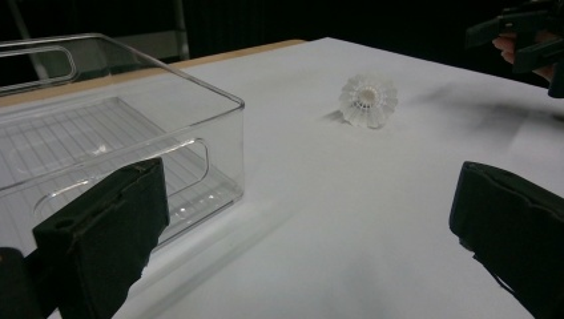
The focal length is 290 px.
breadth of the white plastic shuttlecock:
63 mm.
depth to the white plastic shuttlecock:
332 mm.
